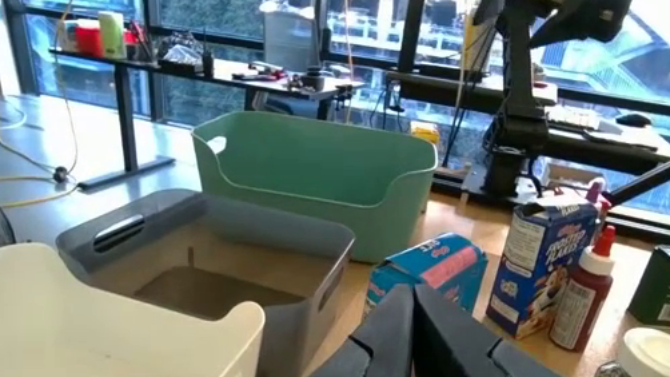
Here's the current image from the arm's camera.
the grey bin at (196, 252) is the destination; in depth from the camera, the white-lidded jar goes farther
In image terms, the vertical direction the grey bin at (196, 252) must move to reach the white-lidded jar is down.
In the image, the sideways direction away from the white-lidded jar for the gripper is left.
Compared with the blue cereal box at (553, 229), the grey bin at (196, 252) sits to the left in the photo.
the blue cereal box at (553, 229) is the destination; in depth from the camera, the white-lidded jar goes farther
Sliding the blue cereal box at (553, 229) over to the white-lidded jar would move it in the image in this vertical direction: down.
